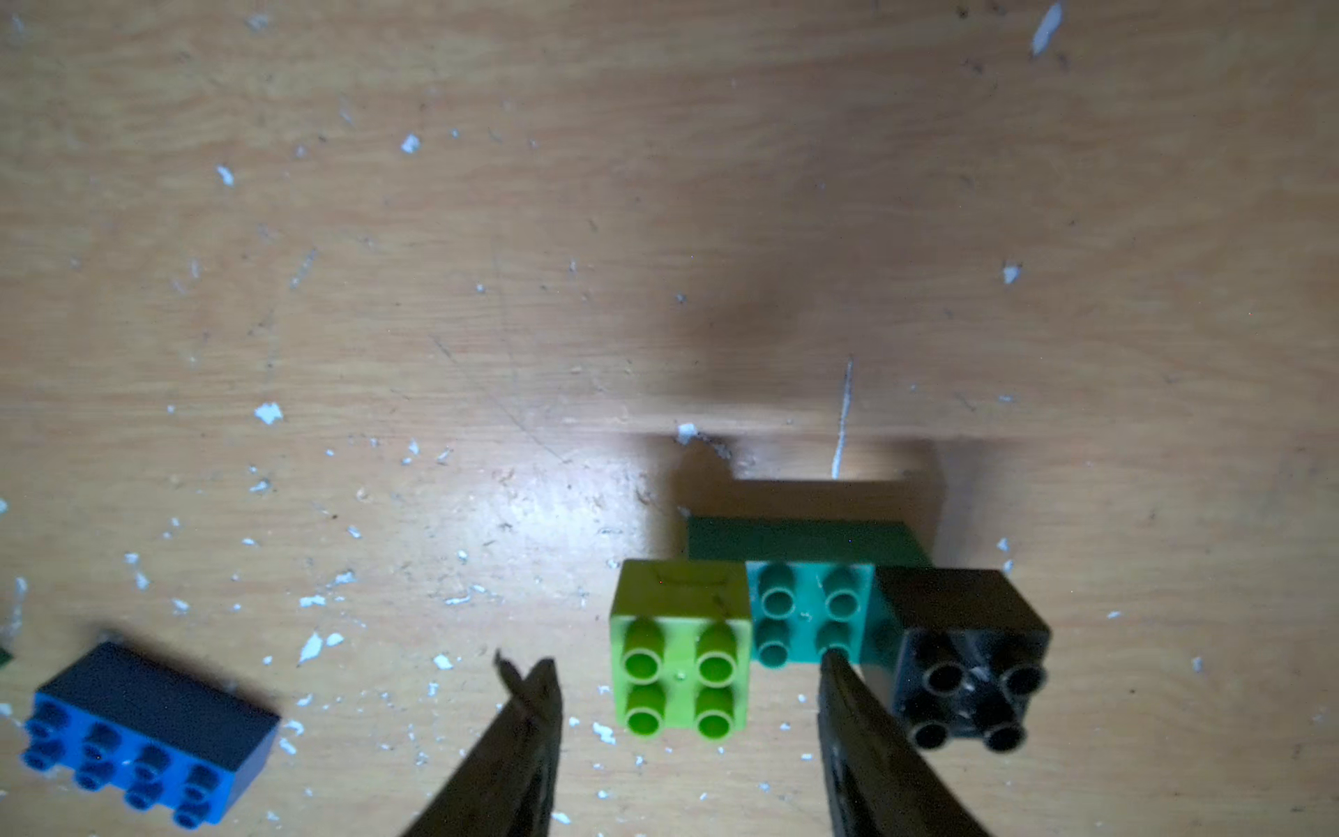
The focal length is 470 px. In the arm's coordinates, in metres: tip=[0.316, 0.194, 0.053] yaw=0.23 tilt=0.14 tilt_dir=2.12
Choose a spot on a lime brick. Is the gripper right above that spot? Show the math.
Lime brick: pixel (681, 653)
Spot straight below the gripper: (681, 670)
Offset right in the image ≈ 0.000 m
Offset up in the image ≈ 0.004 m
Image right, in the arm's axes = (cos(yaw), sin(yaw)) = (cos(0.23), sin(0.23)) = (0.974, 0.228)
Image up, in the arm's axes = (-sin(yaw), cos(yaw)) = (-0.228, 0.974)
Move = offset right × image right + offset up × image up = 0.000 × (0.974, 0.228) + 0.004 × (-0.228, 0.974) = (-0.001, 0.004) m
New position = tip + move = (0.316, 0.194) + (-0.001, 0.004) = (0.315, 0.198) m
Distance to move = √((-0.001)² + 0.004²) = 0.004 m
Lined up (within 0.02 m)? 0.004 < 0.02, so yes
